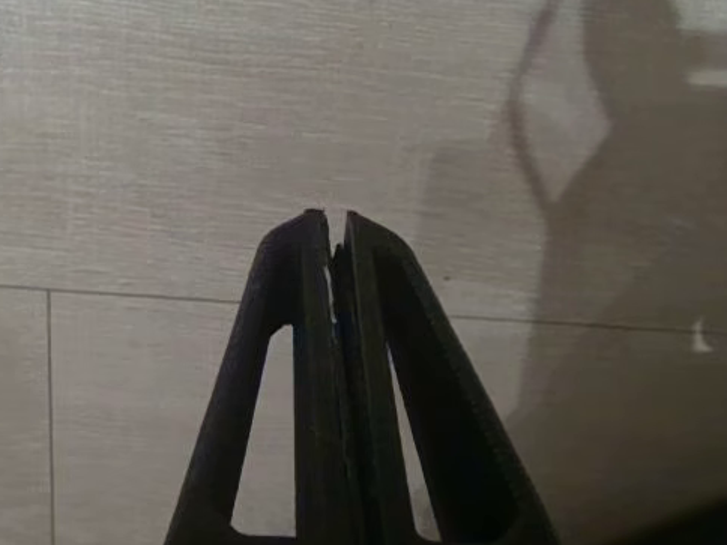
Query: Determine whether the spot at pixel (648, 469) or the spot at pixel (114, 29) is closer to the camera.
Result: The spot at pixel (114, 29).
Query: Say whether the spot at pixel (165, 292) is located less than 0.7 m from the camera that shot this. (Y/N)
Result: Y.
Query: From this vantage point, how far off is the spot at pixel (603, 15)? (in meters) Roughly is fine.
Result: 0.43 m.
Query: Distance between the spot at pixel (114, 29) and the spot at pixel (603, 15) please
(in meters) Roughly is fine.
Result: 0.21 m.
